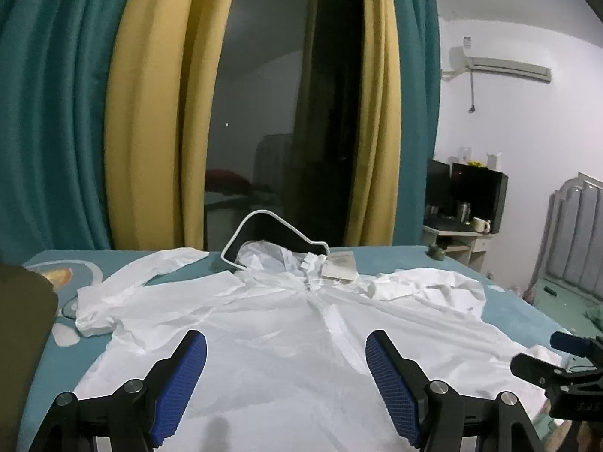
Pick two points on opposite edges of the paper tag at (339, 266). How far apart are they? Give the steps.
Physical size ≈ 6.8 cm
Edges: (322, 266), (356, 266)
Size in the image = 356 - 322 = 34 px
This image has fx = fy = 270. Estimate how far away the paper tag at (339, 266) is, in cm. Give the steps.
Depth = focal length * physical size / size in the image = 270 * 6.8 / 34 = 54.0 cm
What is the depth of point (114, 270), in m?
0.450
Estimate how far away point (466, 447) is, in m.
0.156
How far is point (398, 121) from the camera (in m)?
0.888
